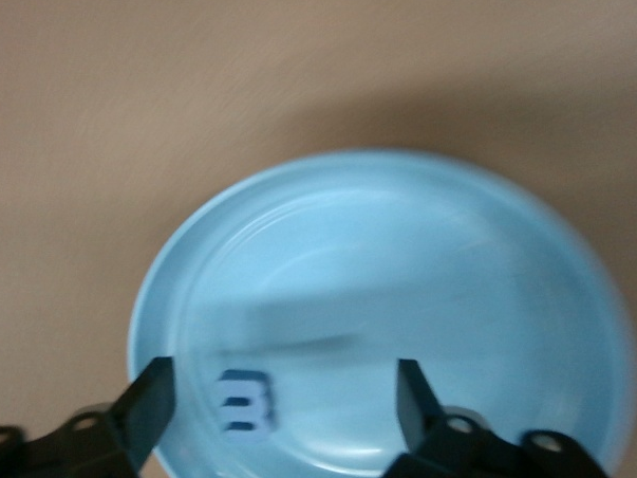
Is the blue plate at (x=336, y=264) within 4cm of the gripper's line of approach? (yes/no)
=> No.
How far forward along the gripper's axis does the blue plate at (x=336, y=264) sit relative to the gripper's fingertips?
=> 17mm.
